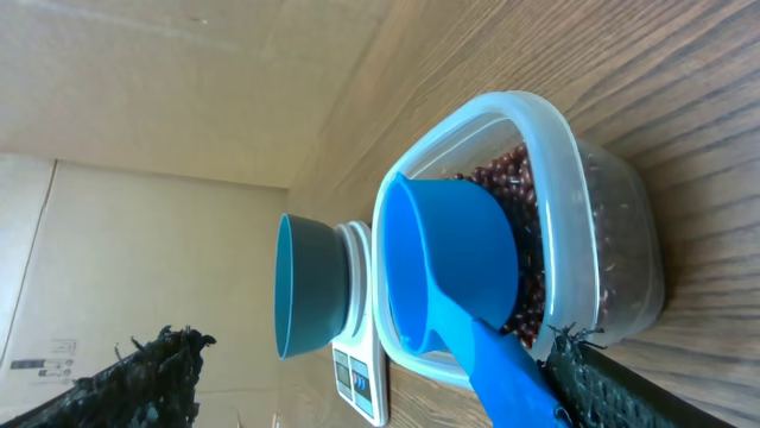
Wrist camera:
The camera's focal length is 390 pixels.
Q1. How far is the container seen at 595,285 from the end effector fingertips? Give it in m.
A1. about 0.067m

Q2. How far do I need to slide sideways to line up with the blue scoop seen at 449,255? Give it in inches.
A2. right: 1.2in

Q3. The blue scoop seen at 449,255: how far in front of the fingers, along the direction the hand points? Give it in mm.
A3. about 68mm

